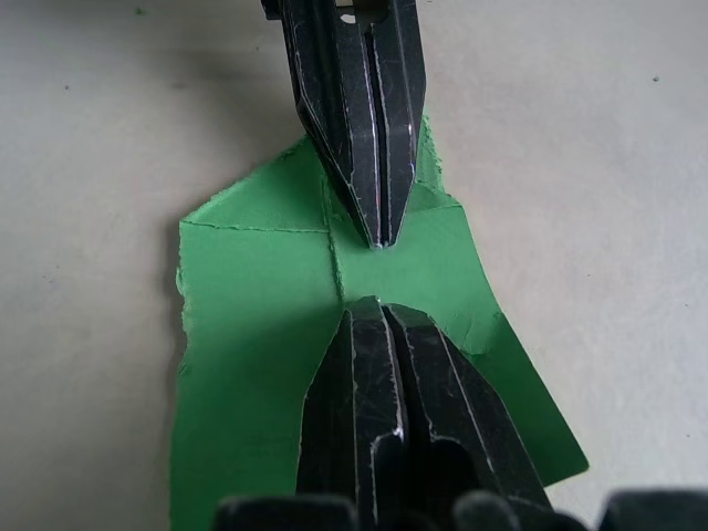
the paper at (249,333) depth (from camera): 9.9 cm
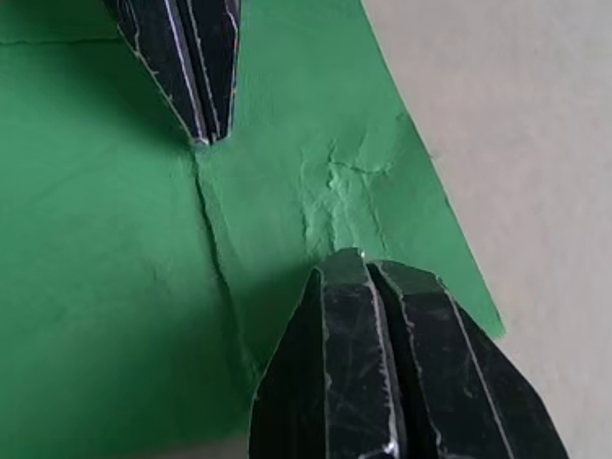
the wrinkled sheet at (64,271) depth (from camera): 10.1 cm
